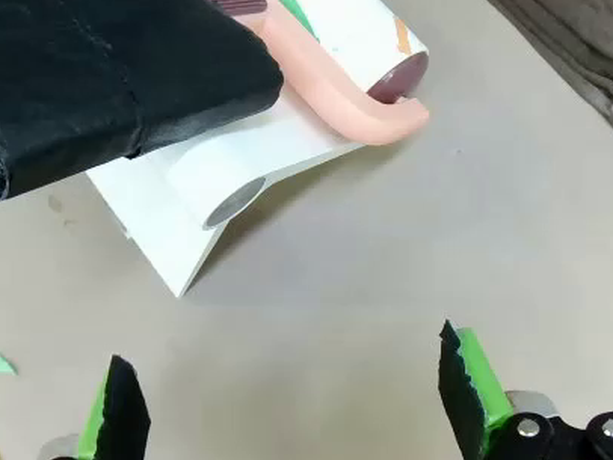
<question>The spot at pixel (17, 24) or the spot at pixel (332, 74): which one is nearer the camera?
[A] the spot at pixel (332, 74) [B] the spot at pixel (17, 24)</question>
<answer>B</answer>
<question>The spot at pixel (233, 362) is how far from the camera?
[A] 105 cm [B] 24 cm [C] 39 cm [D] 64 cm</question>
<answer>B</answer>
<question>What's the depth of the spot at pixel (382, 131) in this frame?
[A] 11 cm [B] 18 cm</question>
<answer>B</answer>
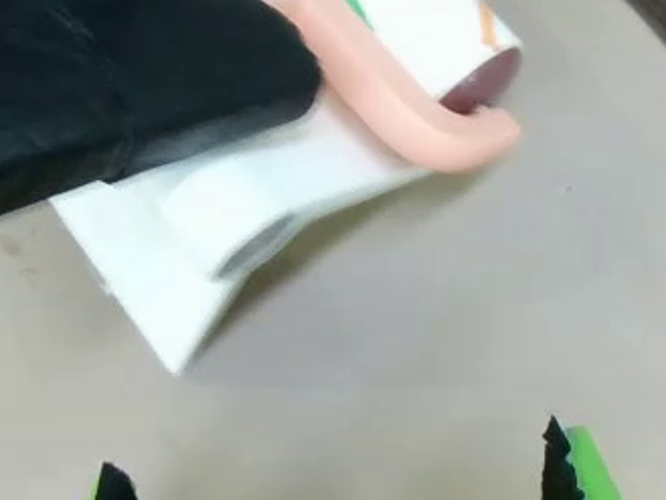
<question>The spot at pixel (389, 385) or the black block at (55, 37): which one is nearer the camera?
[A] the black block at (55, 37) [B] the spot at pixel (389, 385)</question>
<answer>A</answer>
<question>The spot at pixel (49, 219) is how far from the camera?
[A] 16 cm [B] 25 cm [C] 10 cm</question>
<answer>B</answer>
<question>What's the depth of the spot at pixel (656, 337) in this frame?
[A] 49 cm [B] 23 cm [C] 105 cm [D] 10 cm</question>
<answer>B</answer>
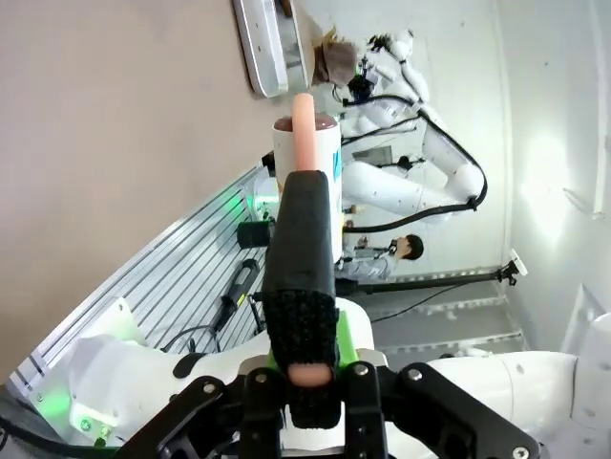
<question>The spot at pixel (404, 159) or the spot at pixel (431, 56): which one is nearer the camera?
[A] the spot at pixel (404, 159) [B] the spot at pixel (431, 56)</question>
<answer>A</answer>
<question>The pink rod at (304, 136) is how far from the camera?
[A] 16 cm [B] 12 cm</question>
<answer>A</answer>
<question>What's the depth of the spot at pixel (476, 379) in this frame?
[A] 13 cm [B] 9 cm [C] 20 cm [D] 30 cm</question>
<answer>D</answer>
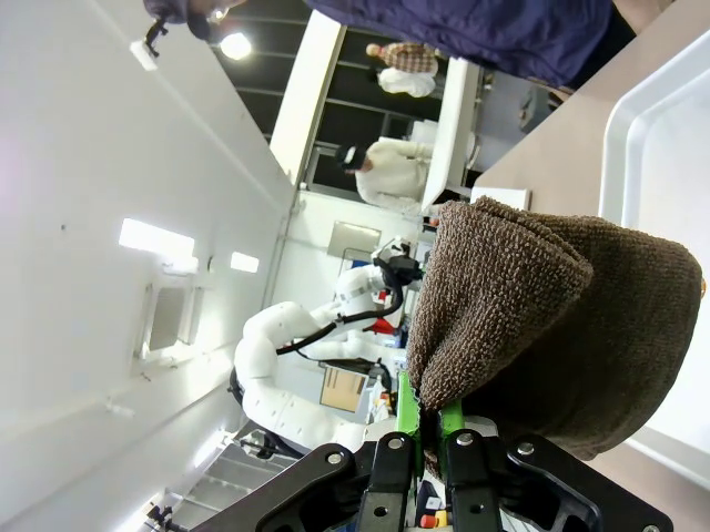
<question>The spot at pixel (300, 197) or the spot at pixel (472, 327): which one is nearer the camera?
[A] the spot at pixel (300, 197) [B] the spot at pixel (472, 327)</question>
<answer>B</answer>
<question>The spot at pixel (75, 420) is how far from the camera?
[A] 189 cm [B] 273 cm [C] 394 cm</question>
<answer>A</answer>
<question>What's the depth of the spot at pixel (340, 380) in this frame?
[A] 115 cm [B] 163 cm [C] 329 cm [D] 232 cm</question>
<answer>C</answer>
